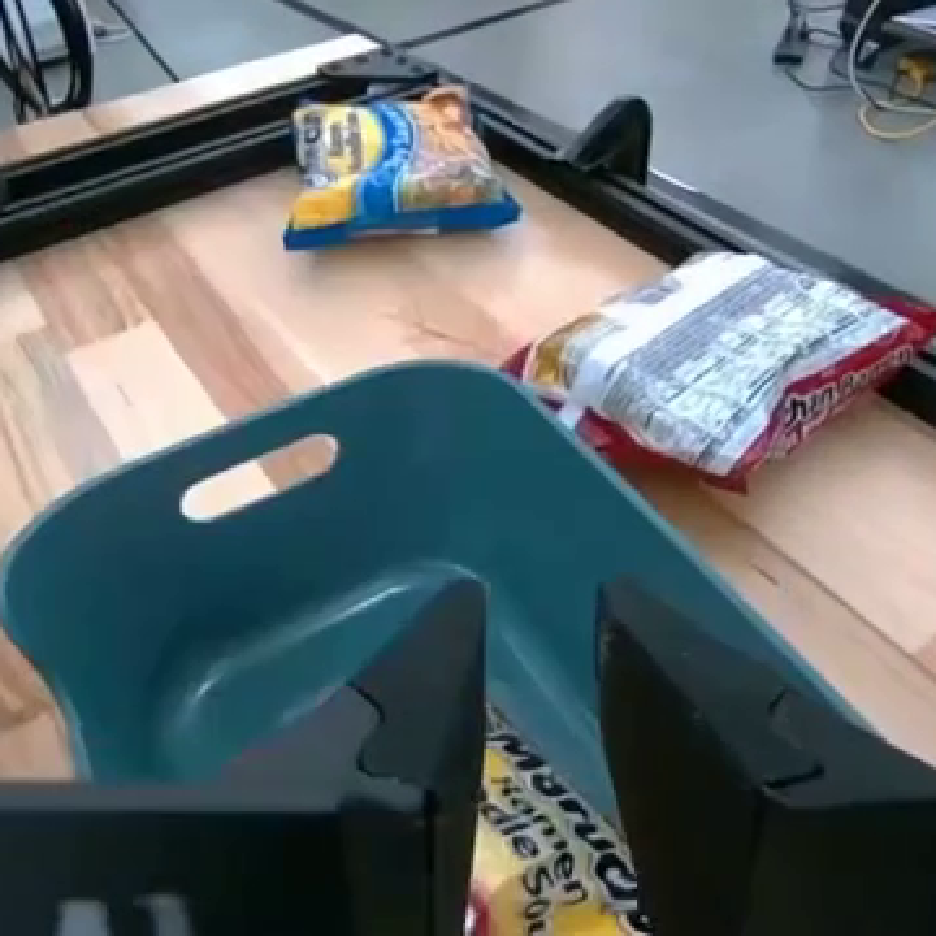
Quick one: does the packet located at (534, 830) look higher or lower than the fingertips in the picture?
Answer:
Lower.
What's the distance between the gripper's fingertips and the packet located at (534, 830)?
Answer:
About 0.103 meters.
